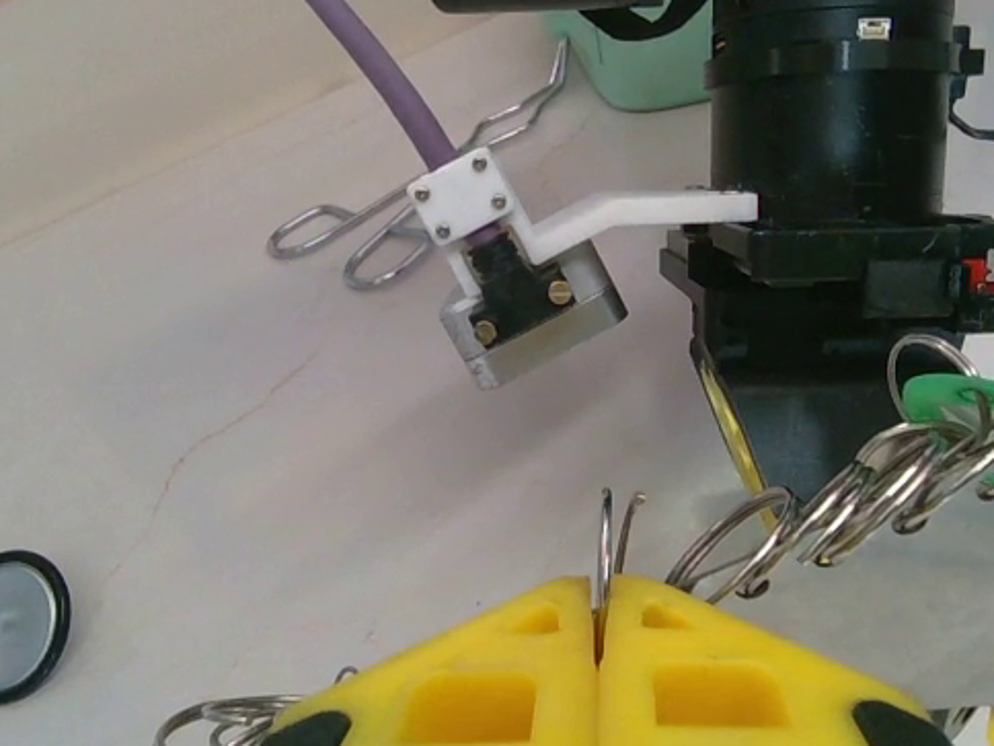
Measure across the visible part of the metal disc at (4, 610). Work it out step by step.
Real size ~ 4.5 cm
Edge pixels: (4, 553), (4, 701)
Apparent size = 701 - 553 = 148 px
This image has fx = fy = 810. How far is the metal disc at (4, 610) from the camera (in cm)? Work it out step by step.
Depth = focal length * real size / apparent size = 810 * 4.5 / 148 = 24.6 cm
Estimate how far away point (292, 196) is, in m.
0.48
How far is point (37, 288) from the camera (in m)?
0.46
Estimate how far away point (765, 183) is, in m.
0.18
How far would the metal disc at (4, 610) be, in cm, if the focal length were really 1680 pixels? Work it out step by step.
Depth = focal length * real size / apparent size = 1680 * 4.5 / 148 = 51.1 cm
